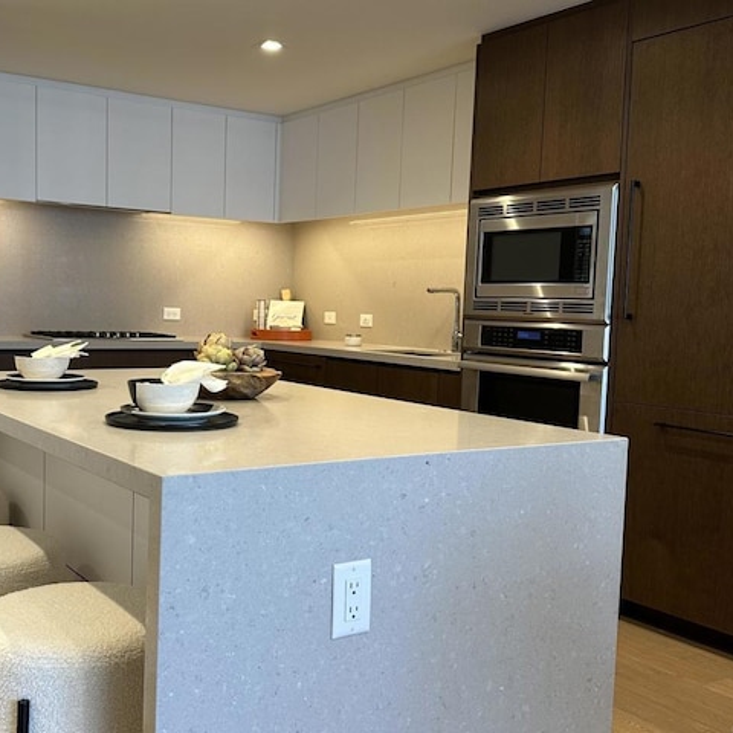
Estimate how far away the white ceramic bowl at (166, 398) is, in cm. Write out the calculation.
Opposite edges: (133, 395), (197, 398)
Real span ≈ 12.4 cm
Span in the image = √((197 - 133)² + (398 - 395)²) = 64 px
Focal length ≈ 880 px
Depth = focal length · real span / span in the image = 880 · 12.4 / 64 = 170.5 cm
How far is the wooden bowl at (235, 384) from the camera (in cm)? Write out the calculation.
Opposite edges: (201, 388), (276, 382)
Real span ≈ 18.4 cm
Span in the image = √((276 - 201)² + (388 - 382)²) = 75 px
Depth = focal length · real span / span in the image = 880 · 18.4 / 75 = 215.9 cm
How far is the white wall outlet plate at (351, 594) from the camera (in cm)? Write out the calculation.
Opposite edges: (352, 561), (351, 636)
Real span ≈ 11.4 cm
Span in the image = √((352 - 351)² + (636 - 561)²) = 75 px
Depth = focal length · real span / span in the image = 880 · 11.4 / 75 = 133.8 cm
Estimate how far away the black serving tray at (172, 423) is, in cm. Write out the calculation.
Opposite edges: (105, 421), (238, 421)
Real span ≈ 24.8 cm
Span in the image = 238 - 105 = 133 px
Depth = focal length · real span / span in the image = 880 · 24.8 / 133 = 164.1 cm
